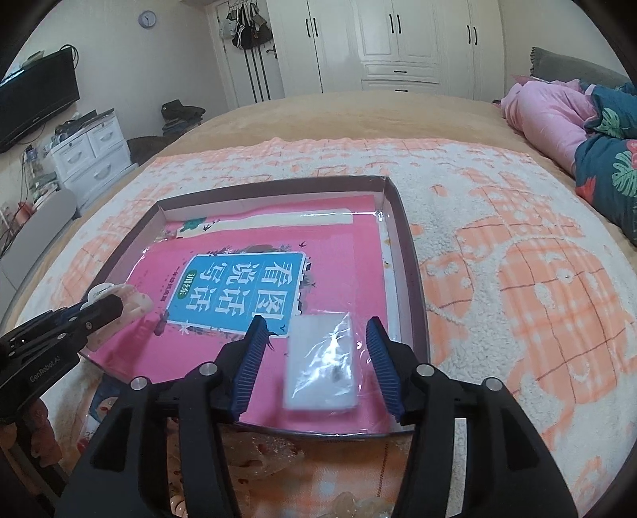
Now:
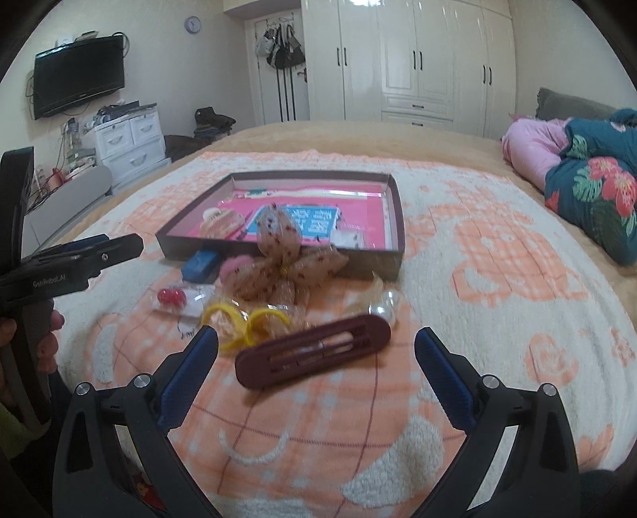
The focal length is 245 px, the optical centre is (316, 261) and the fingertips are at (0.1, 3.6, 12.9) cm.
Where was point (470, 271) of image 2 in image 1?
[529, 386]
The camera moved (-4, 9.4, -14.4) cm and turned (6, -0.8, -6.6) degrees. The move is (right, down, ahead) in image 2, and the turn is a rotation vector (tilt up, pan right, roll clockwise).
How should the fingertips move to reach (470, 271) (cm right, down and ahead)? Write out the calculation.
Same point in image 1: (529, 386)
Lens distortion: too large to triangulate
Estimated depth ≈ 23.1 cm
Right of the camera ≈ 17.1 cm
Down from the camera ≈ 1.1 cm
From the fingertips = (right, down, depth) - fingertips = (17.1, 1.1, 23.1) - (0.1, 3.6, 12.9) = (17.0, -2.5, 10.2) cm
Would closing now pinch that exact spot? no
